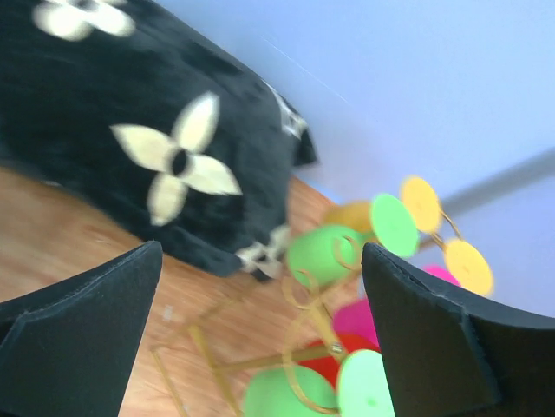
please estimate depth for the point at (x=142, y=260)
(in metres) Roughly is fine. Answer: The distance between the lens and the point at (x=142, y=260) is 0.13 m.
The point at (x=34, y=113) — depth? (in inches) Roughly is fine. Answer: The distance between the lens and the point at (x=34, y=113) is 15 in.
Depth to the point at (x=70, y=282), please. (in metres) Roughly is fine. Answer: Looking through the camera, the point at (x=70, y=282) is about 0.10 m away.
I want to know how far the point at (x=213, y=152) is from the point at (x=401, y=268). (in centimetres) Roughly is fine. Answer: Between the point at (x=213, y=152) and the point at (x=401, y=268), the distance is 36 cm.
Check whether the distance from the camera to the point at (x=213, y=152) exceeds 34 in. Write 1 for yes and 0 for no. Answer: 0
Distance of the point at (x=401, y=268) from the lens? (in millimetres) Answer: Relative to the camera, the point at (x=401, y=268) sits at a depth of 110 mm.
